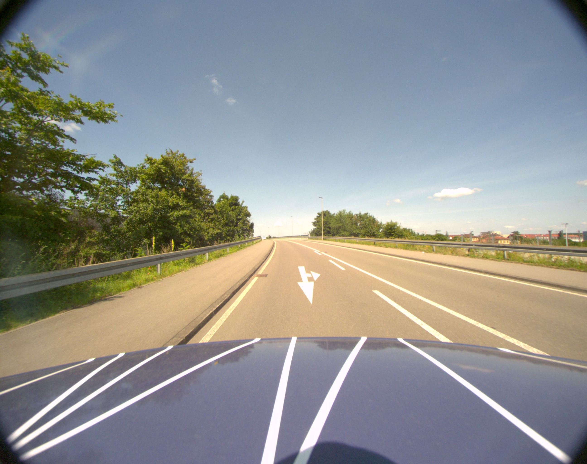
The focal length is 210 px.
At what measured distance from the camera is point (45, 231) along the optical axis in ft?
18.2

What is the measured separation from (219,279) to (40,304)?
392 centimetres

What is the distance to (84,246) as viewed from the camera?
794 centimetres

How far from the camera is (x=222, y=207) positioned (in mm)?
25522

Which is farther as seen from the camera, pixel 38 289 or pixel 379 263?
pixel 379 263

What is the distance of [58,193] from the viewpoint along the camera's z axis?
21.9ft

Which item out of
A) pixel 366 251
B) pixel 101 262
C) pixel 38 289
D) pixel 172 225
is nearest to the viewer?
pixel 38 289

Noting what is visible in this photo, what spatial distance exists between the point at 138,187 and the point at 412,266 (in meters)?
16.6

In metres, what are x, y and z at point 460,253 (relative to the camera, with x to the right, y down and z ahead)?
(8.99, 1.06, 11.18)

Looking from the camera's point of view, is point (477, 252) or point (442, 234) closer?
point (477, 252)

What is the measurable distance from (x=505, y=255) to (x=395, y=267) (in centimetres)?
443

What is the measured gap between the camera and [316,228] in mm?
55910

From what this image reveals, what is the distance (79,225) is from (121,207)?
14.0ft

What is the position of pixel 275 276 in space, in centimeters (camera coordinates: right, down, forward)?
(-74, 164, 803)

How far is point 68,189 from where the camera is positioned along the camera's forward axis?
22.6 ft

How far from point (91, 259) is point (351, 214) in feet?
121

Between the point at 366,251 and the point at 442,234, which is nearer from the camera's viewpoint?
the point at 366,251

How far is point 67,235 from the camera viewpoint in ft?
20.0

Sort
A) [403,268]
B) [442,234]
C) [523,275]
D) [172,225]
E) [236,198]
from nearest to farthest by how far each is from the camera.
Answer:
[523,275], [403,268], [172,225], [236,198], [442,234]

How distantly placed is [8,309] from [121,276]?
2.01m

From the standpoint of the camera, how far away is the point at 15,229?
16.4ft

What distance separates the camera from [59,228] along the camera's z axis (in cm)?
569

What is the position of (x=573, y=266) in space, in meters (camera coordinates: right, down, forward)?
(9.64, 1.11, 7.13)
